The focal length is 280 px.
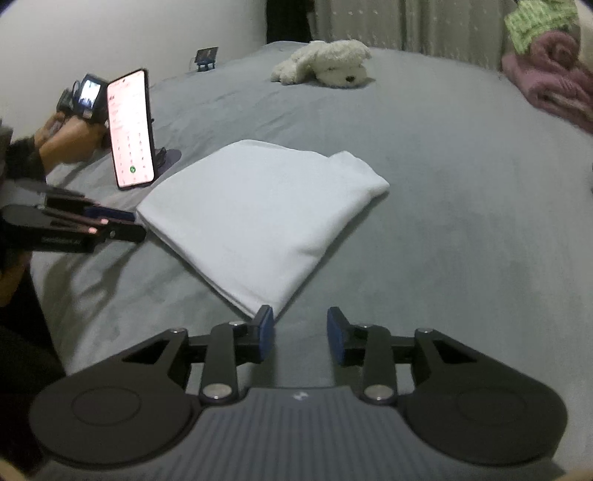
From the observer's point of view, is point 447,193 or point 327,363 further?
point 447,193

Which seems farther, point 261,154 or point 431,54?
point 431,54

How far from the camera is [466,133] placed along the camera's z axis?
340 millimetres

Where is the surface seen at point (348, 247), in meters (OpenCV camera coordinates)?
(0.037, 0.002, 0.205)

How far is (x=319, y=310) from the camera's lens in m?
0.17

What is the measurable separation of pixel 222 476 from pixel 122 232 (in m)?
0.23

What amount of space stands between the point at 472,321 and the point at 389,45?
241.0cm

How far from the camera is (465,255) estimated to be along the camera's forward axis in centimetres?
18.6

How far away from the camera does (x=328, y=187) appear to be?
0.23 meters

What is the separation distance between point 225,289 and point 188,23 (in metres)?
2.07

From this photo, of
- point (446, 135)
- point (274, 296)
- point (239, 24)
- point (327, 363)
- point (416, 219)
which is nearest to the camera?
point (327, 363)

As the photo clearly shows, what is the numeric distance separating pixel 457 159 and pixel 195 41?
6.555 ft

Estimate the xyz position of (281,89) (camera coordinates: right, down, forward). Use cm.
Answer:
(-3.9, -35.2, 54.9)

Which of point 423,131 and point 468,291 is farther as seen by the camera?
point 423,131

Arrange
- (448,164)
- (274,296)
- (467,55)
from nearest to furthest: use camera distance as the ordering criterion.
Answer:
(274,296) → (448,164) → (467,55)

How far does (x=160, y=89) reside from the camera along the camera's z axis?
829 mm

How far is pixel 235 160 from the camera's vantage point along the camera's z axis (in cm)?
27.2

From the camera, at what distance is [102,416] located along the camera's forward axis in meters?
0.04

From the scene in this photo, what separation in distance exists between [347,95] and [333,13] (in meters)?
2.15

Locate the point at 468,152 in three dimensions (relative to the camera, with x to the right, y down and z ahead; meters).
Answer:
(0.223, -0.123, 0.298)

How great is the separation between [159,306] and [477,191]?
311 millimetres

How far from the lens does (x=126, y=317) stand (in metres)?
0.17

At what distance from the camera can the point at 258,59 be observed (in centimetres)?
104.7
